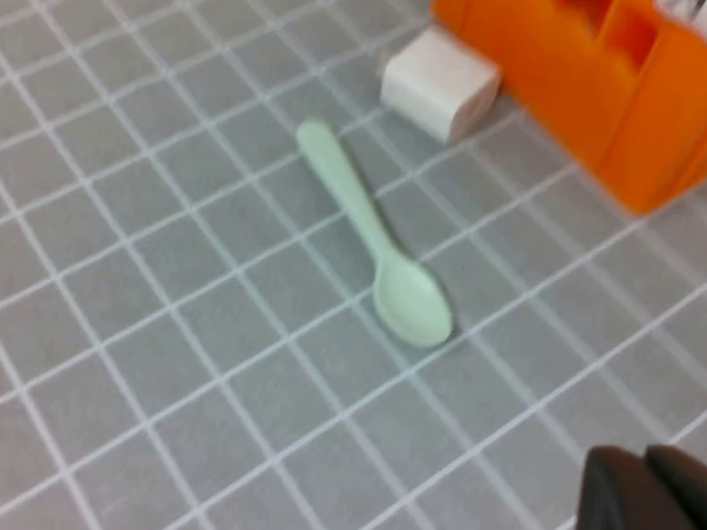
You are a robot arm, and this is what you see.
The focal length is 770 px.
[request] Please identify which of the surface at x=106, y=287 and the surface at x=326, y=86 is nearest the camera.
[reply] The surface at x=106, y=287 is closest.
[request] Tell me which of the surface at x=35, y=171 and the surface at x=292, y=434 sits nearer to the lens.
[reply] The surface at x=292, y=434, I think.
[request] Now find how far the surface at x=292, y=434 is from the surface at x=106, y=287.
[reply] Best guess: 12 centimeters.
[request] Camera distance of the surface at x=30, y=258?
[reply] Looks like 40 centimeters.
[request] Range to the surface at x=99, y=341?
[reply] Roughly 37 centimeters.
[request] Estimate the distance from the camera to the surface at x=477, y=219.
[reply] The depth is 43 centimeters.
